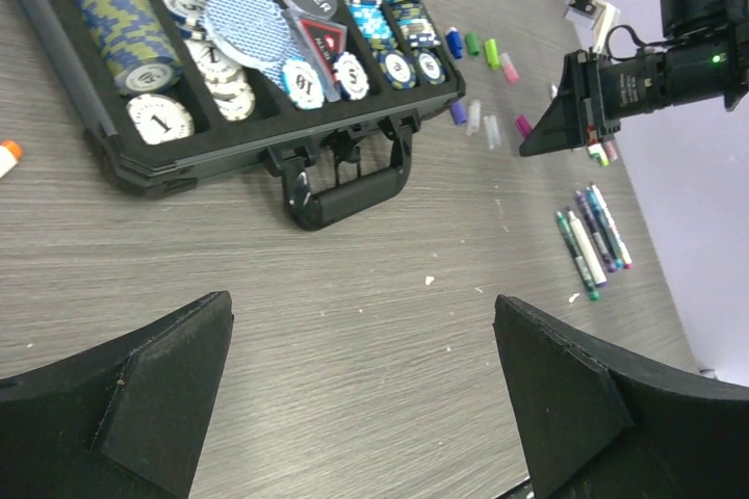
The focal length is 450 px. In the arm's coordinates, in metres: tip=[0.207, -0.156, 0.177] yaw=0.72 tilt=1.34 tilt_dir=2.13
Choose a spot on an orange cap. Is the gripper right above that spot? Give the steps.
Orange cap: pixel (10, 145)
Going straight down, the gripper lands at: (209, 372)
Gap right in the picture: about -0.127 m
Gap up in the picture: about 0.106 m
Picture right, in the arm's axes = (cos(yaw), sin(yaw)) = (cos(0.72), sin(0.72)) = (0.752, 0.659)
Picture up, in the arm's axes = (-sin(yaw), cos(yaw)) = (-0.659, 0.752)
Move = gap right * picture right + gap up * picture up = -0.127 * (0.752, 0.659) + 0.106 * (-0.659, 0.752) = (-0.165, -0.004) m
Target = tip + move = (0.207, -0.156) + (-0.165, -0.004) = (0.042, -0.160) m
Length of the move = sqrt((-0.165)^2 + (-0.004)^2) = 0.165 m
Lined up (within 0.02 m)? 0.165 >= 0.02, so no
